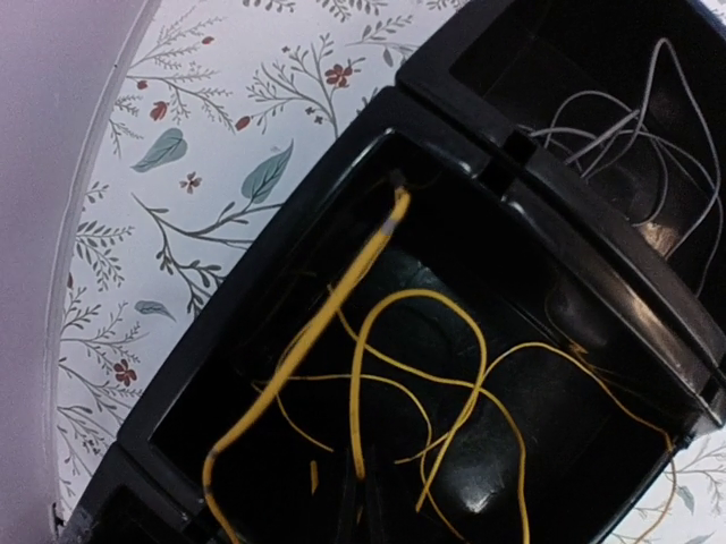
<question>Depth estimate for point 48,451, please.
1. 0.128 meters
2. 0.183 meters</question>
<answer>2</answer>
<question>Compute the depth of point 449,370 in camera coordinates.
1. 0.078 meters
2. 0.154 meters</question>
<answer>2</answer>
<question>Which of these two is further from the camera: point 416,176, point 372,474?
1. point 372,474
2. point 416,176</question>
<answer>2</answer>
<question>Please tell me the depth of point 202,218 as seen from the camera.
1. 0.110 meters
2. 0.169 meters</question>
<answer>2</answer>
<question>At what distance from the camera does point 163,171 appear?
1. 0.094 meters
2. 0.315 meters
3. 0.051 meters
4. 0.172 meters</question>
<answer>4</answer>
